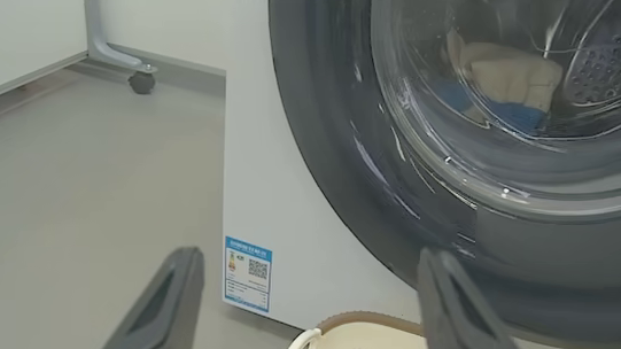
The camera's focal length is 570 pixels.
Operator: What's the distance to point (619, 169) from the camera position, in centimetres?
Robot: 50.7 centimetres
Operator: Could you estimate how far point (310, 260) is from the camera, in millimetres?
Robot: 680 millimetres
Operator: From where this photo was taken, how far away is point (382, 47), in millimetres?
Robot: 539 millimetres
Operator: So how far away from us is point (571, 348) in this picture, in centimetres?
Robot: 50.6 centimetres
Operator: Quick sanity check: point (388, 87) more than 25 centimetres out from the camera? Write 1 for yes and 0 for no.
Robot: 1
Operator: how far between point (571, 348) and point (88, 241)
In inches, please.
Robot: 28.8 inches
